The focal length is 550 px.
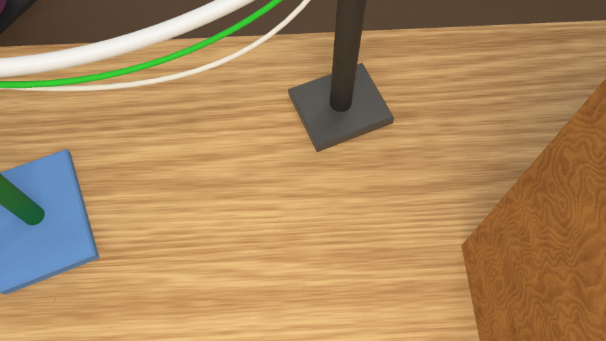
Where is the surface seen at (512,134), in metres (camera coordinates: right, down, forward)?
(0.230, -0.039, 0.602)

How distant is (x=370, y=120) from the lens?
1.946 ft

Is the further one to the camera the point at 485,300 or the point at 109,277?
the point at 109,277

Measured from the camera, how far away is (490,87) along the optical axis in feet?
2.062

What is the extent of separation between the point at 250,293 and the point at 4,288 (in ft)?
0.762

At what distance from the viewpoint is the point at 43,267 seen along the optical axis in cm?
52.6

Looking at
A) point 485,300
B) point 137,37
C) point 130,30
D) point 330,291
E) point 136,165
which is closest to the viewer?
point 137,37

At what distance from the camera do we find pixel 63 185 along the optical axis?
0.562 m

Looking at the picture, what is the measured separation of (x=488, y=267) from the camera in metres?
0.475

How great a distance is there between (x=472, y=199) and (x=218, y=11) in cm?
32.8

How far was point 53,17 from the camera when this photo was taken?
152.7 centimetres

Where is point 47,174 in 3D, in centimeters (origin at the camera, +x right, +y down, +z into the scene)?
(-26.5, 0.4, 56.7)

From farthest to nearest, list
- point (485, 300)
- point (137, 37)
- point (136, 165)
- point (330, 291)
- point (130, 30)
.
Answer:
point (130, 30) → point (136, 165) → point (330, 291) → point (485, 300) → point (137, 37)

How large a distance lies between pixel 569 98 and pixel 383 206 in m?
0.256

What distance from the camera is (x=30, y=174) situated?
0.567 meters

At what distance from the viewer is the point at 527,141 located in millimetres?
599

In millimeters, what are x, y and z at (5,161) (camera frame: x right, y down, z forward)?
(-321, -10, 591)

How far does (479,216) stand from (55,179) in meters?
0.438

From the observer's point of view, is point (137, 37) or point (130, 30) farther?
point (130, 30)

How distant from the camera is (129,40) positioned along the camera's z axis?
0.391 metres

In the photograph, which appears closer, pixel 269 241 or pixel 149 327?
pixel 149 327

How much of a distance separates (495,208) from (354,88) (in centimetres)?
22.5

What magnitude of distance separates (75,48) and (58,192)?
22.4 cm
